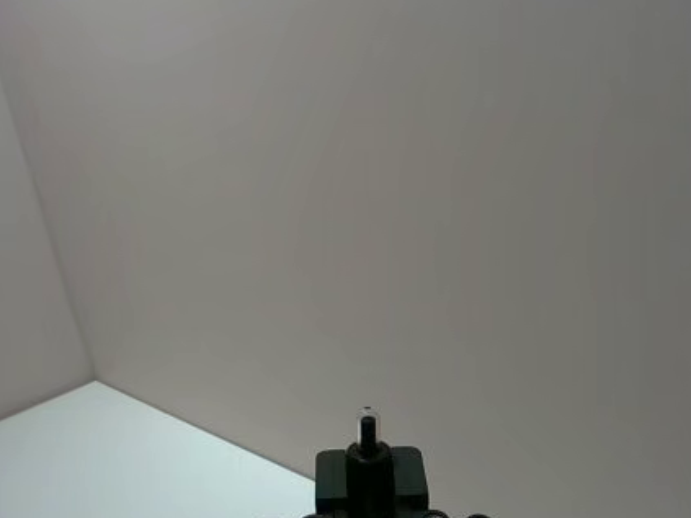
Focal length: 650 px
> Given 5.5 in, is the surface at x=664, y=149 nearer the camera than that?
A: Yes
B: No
B
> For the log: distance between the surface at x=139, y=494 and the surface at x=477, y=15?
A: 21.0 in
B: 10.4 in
A
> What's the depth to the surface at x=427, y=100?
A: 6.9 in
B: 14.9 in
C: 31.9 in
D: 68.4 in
B
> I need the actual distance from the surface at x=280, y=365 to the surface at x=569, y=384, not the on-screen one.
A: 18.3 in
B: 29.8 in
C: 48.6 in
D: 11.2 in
D
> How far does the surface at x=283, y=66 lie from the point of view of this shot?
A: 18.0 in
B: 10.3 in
A
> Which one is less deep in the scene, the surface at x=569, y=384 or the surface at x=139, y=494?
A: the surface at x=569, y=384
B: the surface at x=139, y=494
A
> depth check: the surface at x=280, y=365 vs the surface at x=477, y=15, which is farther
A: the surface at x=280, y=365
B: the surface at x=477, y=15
A
